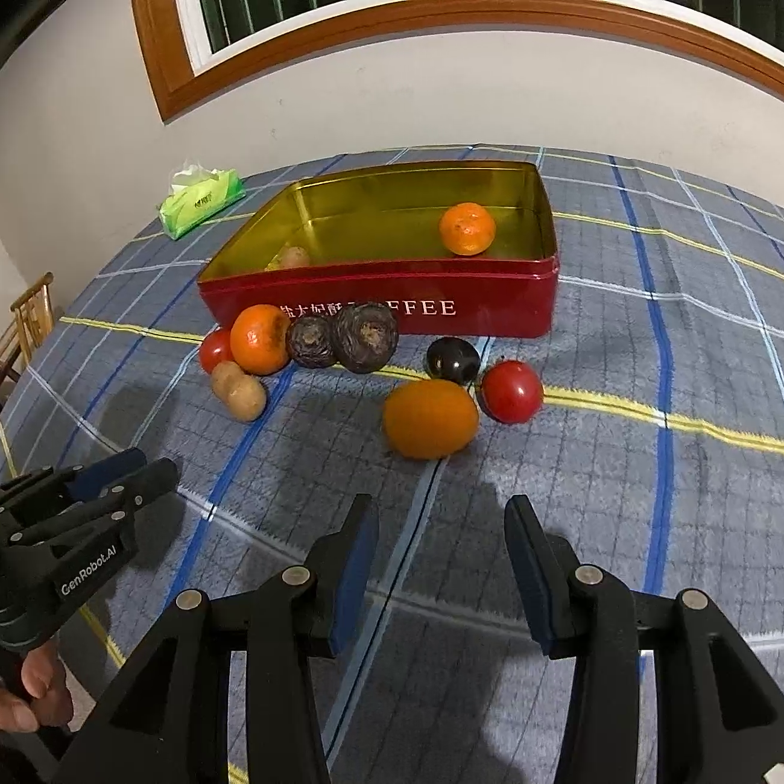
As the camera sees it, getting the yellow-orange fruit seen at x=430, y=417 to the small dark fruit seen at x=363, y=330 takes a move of 3.6 cm left, 4.4 cm up and 3.8 cm forward.
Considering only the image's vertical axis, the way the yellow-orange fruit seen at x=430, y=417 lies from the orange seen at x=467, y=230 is down.
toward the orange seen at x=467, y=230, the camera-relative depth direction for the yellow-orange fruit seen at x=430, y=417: farther
